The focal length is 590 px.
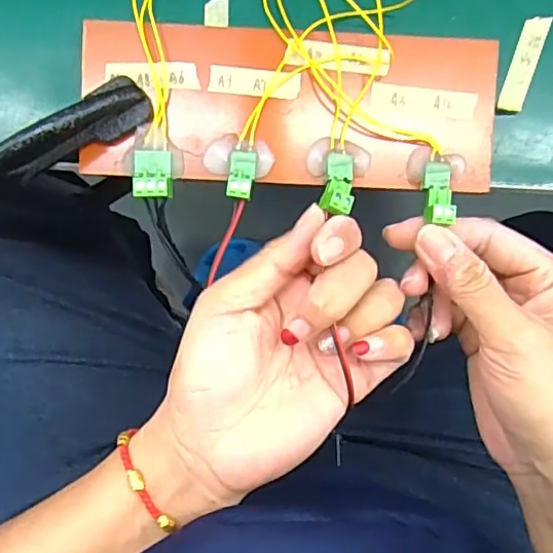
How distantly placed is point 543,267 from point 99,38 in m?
0.235

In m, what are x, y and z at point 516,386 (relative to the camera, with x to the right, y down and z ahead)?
(0.103, 0.047, 0.251)

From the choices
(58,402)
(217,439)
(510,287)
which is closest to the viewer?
(217,439)

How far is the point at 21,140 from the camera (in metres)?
0.248

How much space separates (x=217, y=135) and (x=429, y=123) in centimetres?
10.2

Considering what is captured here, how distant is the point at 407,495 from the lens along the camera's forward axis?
400mm

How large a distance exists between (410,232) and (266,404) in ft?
0.343

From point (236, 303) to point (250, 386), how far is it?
1.48 inches

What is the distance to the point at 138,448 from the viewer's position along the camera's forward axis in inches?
10.74

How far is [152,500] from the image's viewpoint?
10.31 inches

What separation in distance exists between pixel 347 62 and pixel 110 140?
11.8 cm

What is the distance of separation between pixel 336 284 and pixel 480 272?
0.218 ft

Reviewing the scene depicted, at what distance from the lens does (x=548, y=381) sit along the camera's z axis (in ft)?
0.819

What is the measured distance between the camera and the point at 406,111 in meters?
0.281

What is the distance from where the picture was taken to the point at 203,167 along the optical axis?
28.2 cm

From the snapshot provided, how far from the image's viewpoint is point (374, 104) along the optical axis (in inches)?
11.04

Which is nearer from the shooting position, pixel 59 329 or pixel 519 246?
pixel 519 246

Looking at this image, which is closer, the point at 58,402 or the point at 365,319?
the point at 365,319

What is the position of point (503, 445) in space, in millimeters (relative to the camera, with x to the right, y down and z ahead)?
(110, 82, 284)

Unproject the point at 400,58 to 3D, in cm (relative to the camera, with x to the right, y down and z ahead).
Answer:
(6.2, -10.9, 29.1)

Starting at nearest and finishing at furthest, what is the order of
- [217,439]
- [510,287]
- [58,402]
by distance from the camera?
[217,439] → [510,287] → [58,402]

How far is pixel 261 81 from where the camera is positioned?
279mm

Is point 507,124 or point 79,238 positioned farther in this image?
point 79,238
